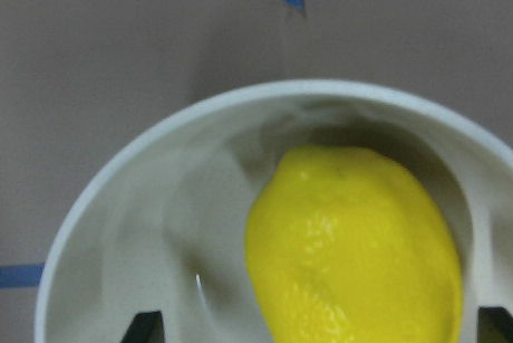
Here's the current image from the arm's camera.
Q: How far left/right must the TCP travel to sit in line with the lemon? I need it in inches.
A: 0.4 in right
